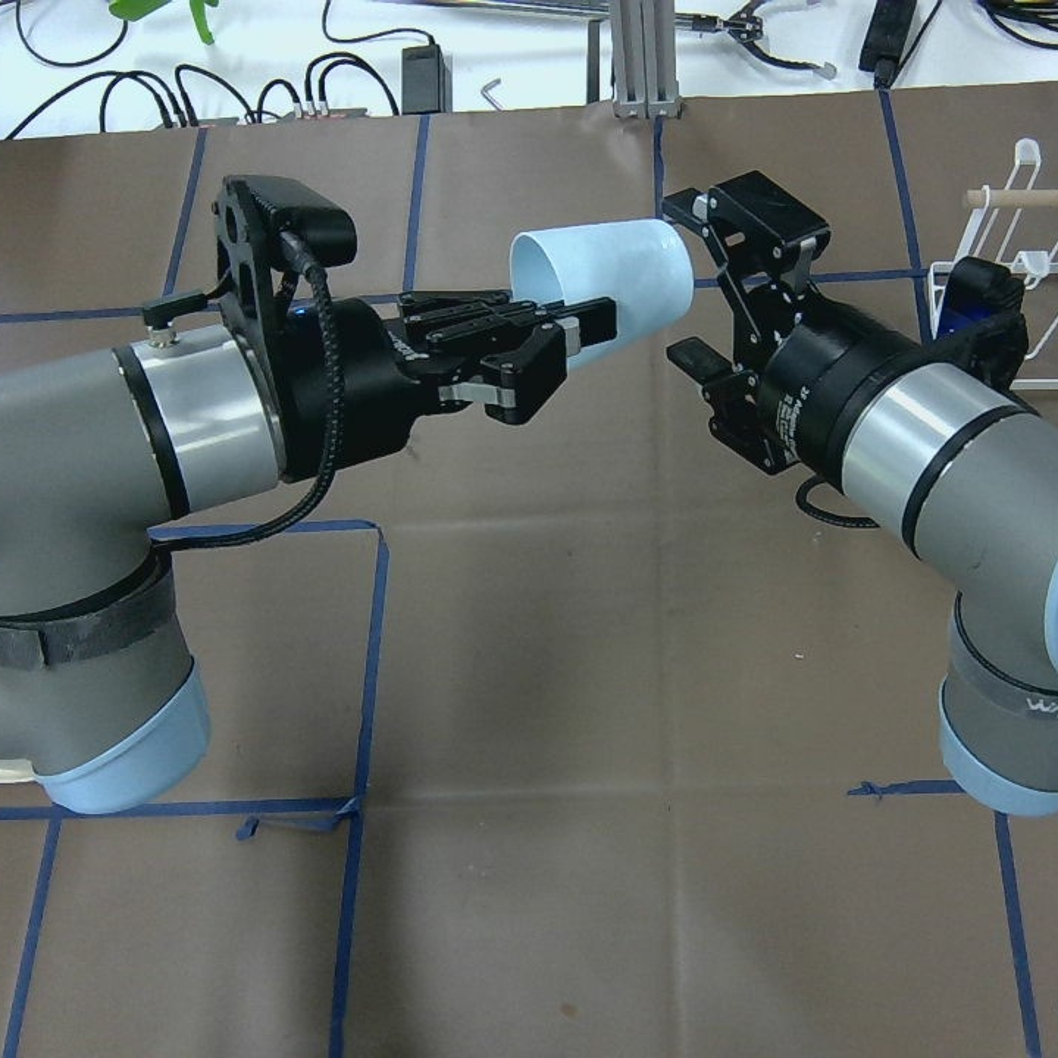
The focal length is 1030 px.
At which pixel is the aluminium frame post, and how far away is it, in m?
(645, 85), 1.032 m
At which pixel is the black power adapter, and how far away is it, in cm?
(426, 77), 120.4 cm
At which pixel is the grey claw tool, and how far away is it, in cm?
(745, 25), 122.1 cm
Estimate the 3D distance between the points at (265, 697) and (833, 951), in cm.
48.4
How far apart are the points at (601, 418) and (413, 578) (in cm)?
22.0
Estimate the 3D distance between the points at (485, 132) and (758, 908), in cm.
80.9
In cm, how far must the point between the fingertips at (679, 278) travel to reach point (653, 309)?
2.6
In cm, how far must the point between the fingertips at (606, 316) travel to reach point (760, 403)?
11.0
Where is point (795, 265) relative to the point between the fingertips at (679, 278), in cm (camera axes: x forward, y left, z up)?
-9.8, -5.0, -1.8
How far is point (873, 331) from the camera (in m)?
0.458
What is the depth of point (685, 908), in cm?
74.8
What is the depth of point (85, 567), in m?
0.408
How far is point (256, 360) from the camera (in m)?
0.423
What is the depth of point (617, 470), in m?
0.905
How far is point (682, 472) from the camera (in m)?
0.898
